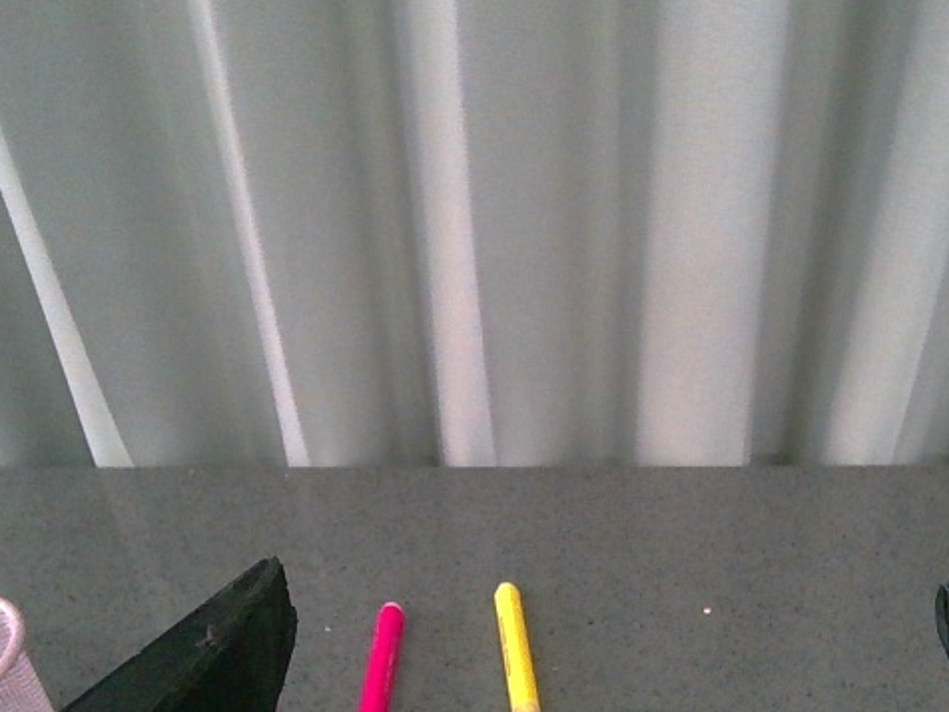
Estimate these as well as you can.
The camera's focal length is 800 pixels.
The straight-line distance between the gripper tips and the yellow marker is 14.3 inches.
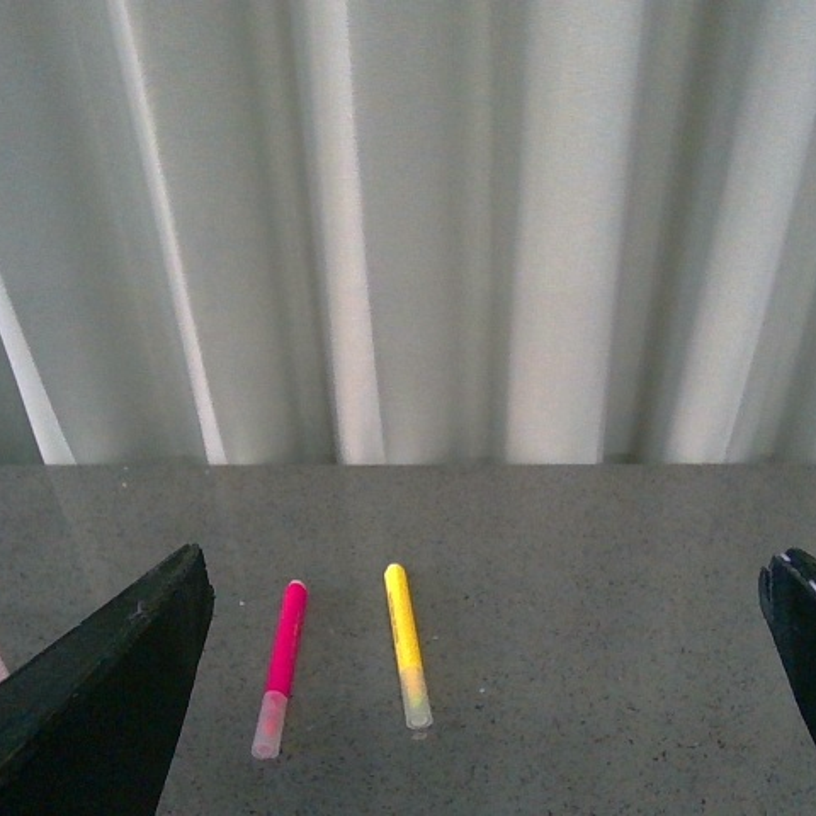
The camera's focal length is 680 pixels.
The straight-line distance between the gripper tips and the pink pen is 15.0 inches.
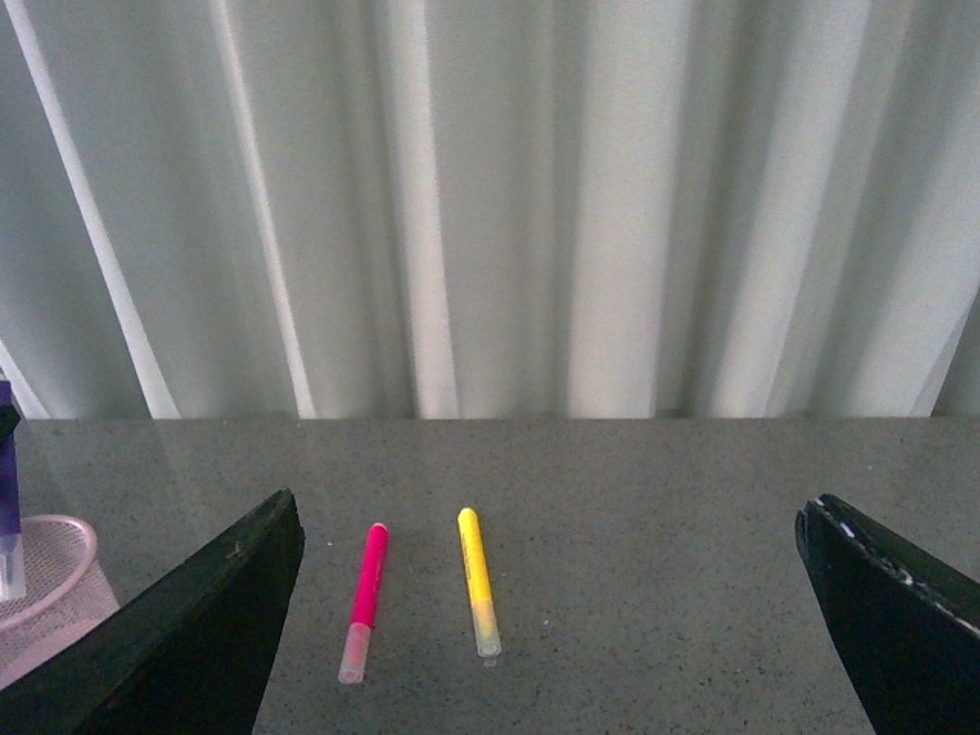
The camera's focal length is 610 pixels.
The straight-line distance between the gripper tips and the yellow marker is 14.1 inches.
